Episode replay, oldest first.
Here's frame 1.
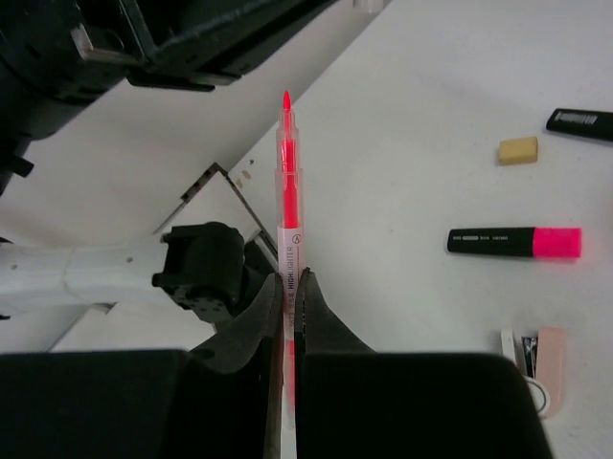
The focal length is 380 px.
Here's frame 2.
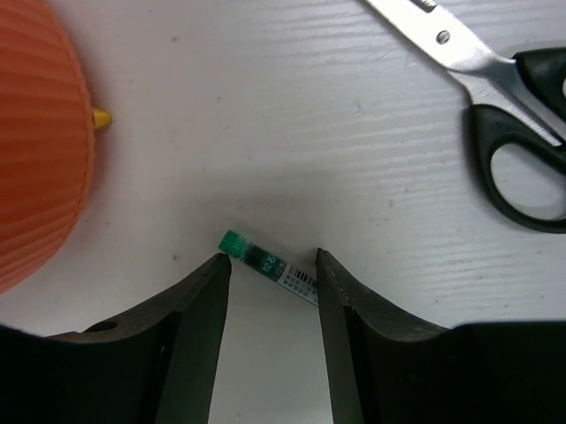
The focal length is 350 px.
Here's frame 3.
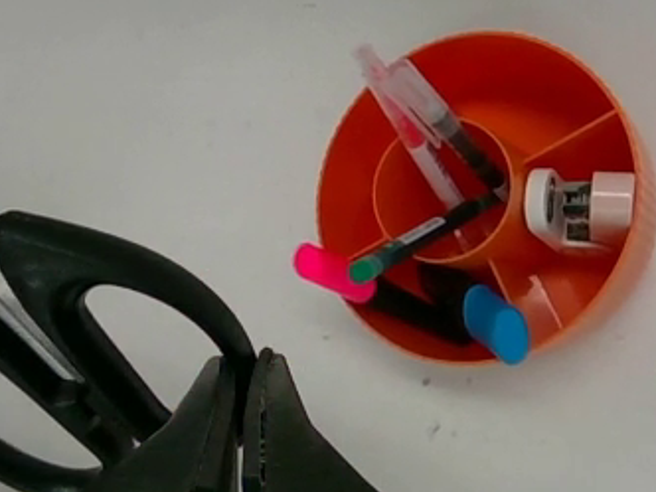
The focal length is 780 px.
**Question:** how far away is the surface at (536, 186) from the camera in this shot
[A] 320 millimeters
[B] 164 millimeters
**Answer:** A

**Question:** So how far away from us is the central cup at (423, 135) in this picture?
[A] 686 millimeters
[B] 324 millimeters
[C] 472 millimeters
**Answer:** B

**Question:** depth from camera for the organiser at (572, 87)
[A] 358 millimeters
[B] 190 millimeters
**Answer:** A

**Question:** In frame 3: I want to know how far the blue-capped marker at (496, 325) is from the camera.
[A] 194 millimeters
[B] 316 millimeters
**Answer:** B

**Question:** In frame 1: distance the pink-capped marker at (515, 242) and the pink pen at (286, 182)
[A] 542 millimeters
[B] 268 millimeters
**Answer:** B

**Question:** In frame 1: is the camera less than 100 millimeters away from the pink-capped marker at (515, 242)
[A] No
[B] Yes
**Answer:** A

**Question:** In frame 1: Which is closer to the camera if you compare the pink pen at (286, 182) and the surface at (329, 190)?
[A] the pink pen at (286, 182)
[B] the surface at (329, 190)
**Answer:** A

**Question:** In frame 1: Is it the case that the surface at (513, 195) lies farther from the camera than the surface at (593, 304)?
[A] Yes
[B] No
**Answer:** A

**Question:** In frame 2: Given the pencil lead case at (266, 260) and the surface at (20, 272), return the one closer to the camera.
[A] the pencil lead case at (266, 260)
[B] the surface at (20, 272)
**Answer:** B

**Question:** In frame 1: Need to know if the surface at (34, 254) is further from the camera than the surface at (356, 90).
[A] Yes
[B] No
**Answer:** B

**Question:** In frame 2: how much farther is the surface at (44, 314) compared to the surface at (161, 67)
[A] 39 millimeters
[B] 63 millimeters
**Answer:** A

